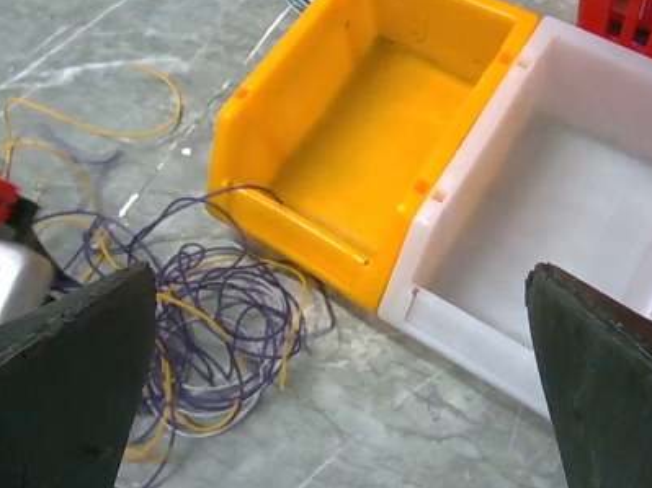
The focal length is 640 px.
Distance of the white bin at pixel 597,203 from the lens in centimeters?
37.3

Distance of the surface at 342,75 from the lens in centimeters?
41.7

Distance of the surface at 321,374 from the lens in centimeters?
36.6

